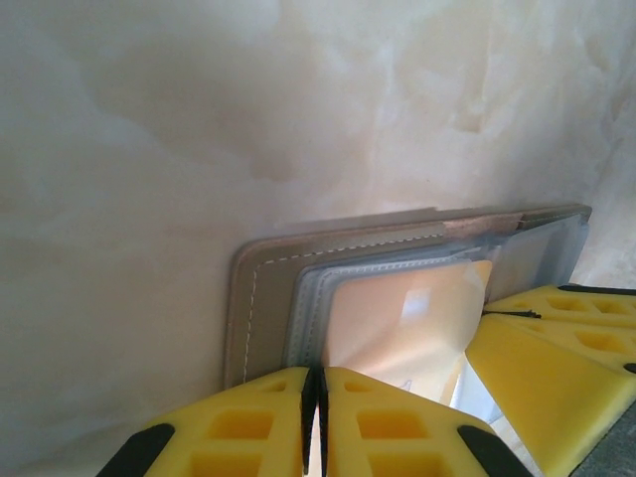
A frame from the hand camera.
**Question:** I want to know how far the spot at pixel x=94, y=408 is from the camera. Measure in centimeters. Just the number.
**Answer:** 7.0

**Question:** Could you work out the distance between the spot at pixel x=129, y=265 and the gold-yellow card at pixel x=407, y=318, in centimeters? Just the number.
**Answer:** 6.8

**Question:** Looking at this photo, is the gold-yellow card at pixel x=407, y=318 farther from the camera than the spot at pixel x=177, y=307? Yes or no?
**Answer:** yes

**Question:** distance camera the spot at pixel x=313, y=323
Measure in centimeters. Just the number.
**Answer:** 8.5

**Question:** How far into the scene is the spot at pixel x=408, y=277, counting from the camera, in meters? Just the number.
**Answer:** 0.095

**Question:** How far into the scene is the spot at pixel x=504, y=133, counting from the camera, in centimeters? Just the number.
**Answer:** 10.7

